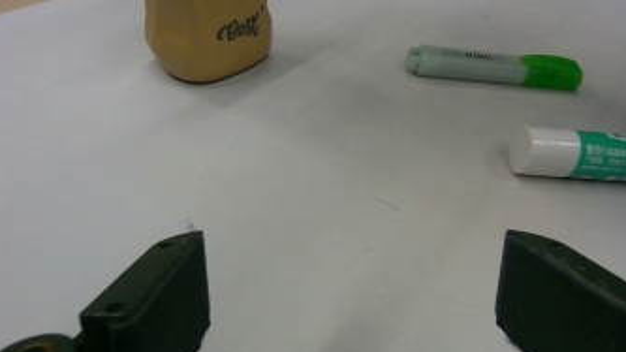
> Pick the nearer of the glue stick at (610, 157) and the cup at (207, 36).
The glue stick.
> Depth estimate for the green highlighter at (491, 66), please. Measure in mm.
279 millimetres.
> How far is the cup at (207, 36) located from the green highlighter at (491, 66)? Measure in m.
0.189 metres.
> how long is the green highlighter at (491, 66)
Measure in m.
0.123 metres.
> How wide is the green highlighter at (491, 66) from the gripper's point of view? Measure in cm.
2.1 centimetres.
